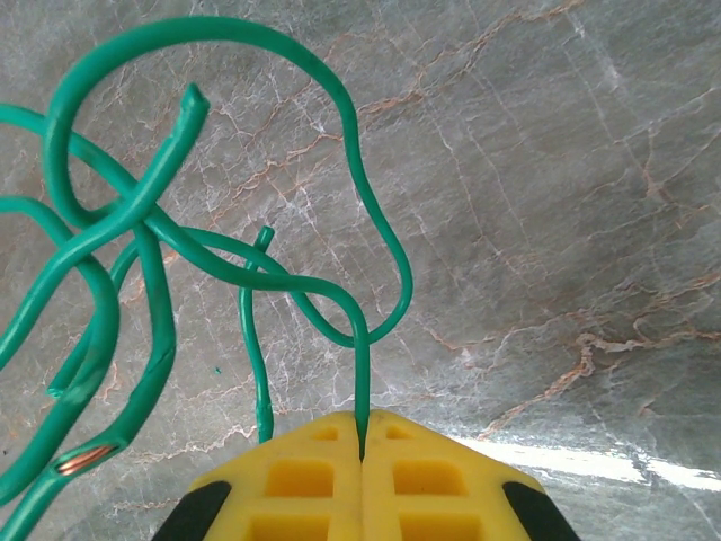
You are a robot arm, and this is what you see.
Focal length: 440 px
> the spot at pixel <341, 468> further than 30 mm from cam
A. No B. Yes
B.
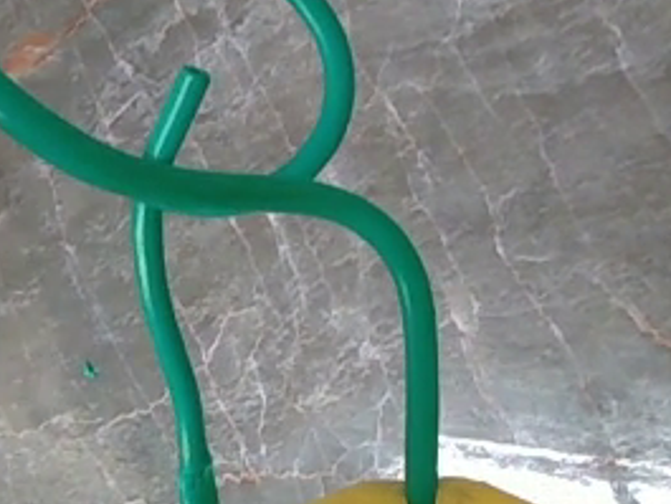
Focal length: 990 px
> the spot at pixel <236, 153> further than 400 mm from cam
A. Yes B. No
B.
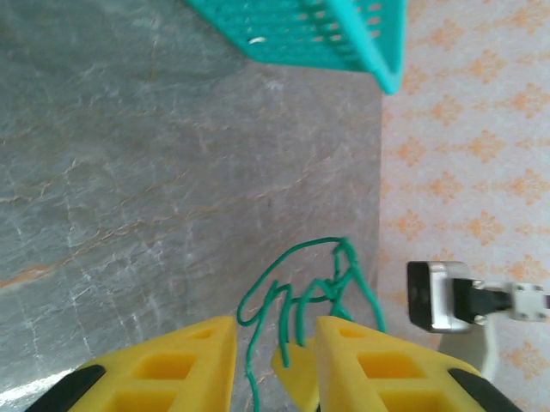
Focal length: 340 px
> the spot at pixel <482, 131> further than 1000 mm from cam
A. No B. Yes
A.
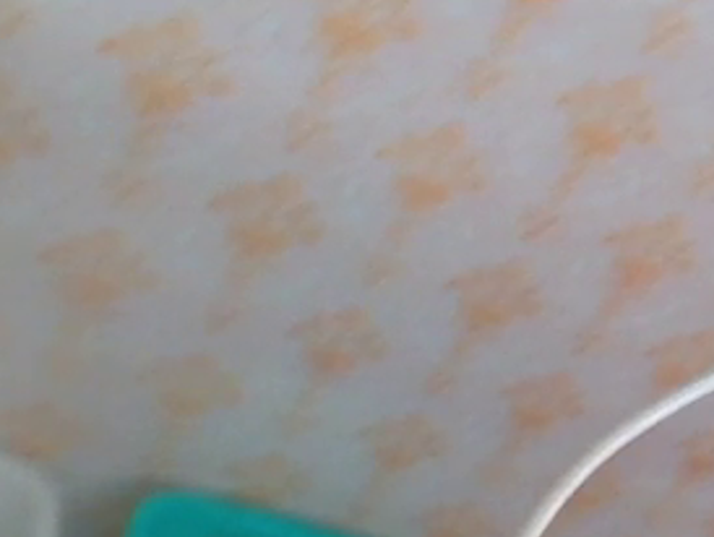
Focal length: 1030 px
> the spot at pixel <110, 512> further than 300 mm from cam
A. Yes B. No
A.
